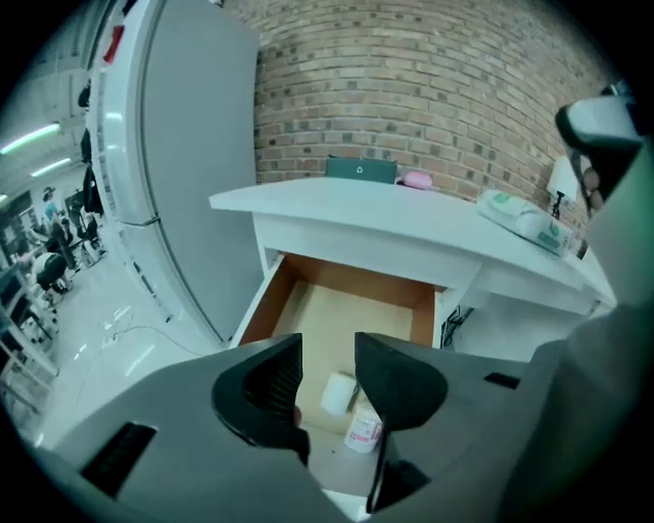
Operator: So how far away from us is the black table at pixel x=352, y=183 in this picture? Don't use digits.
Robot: not in the image
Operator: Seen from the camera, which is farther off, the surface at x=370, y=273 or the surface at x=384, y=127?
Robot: the surface at x=384, y=127
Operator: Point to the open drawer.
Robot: x=269, y=305
